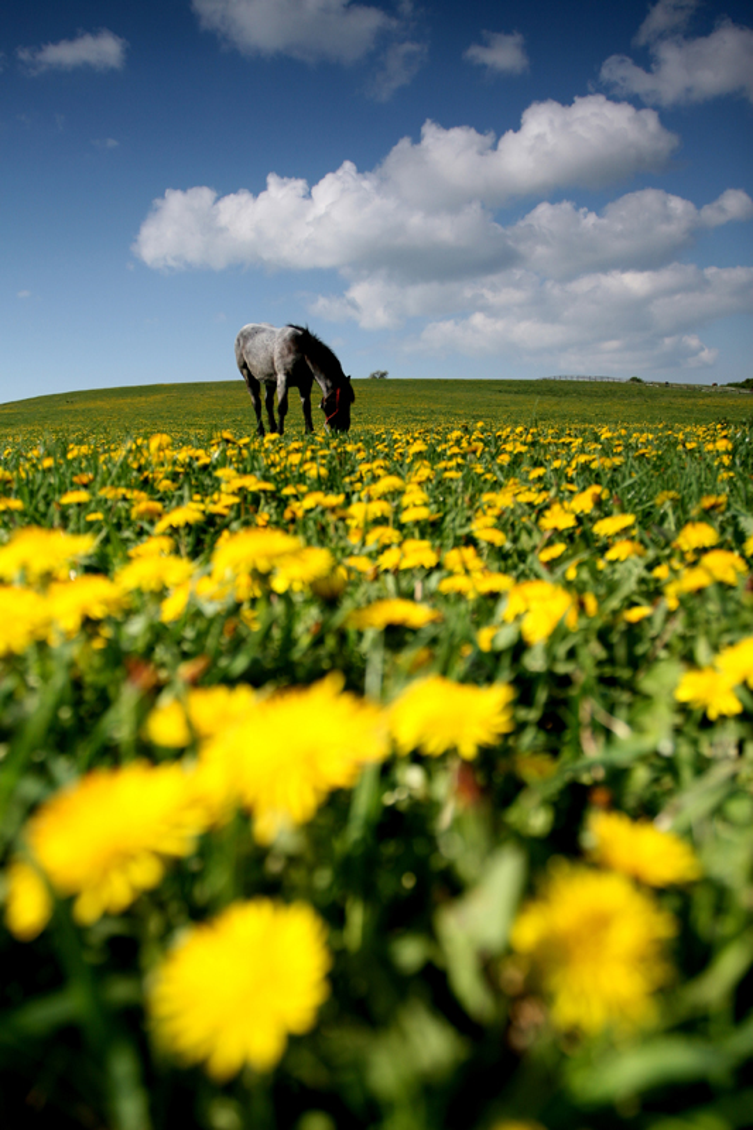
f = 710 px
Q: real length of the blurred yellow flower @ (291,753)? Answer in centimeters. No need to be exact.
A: approx. 5 cm
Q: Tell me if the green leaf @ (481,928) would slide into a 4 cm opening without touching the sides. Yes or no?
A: yes
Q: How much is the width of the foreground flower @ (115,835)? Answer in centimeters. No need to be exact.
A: approx. 4 cm
